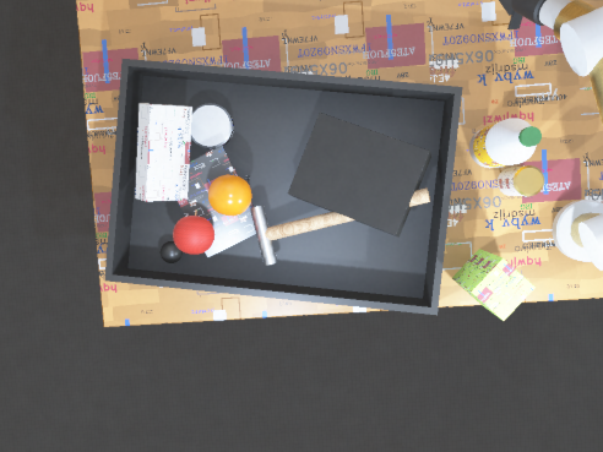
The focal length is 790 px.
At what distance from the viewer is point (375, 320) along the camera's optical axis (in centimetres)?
231.4

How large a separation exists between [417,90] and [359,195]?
20.7 cm

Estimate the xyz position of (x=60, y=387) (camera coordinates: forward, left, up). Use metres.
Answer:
(2.352, 0.733, -0.492)

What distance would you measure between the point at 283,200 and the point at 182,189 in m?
0.202

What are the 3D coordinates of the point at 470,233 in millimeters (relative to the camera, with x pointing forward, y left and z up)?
(1507, -319, -14)

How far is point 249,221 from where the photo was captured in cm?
147.8

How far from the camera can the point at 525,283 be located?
4.288ft

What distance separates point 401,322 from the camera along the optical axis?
2312 mm

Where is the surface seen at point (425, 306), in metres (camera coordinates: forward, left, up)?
(1.397, -0.219, -0.143)

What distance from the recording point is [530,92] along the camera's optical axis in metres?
1.492

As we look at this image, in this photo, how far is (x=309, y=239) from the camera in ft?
4.966

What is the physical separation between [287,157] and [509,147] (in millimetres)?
428

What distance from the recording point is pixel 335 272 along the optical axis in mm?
1515

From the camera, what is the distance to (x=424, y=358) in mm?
2315

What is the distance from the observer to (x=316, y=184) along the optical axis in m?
1.412
